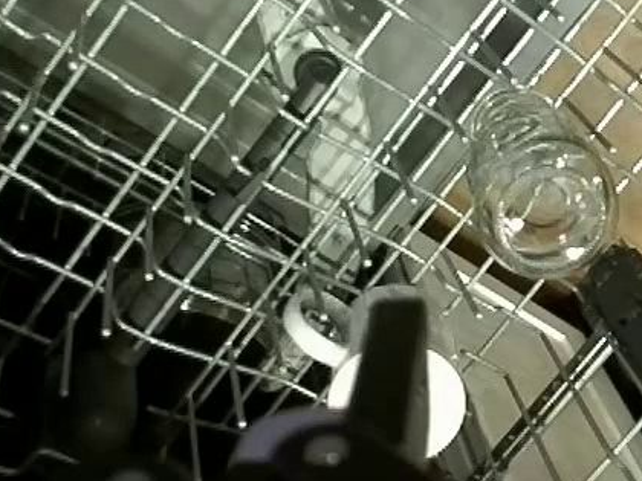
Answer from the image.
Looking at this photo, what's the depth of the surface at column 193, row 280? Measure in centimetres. 71 centimetres, roughly.
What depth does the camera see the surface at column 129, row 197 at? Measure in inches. Roughly 28 inches.
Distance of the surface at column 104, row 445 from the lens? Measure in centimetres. About 69 centimetres from the camera.
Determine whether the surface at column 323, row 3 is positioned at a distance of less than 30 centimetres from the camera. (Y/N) N
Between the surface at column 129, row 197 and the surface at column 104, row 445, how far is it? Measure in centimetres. ~15 centimetres
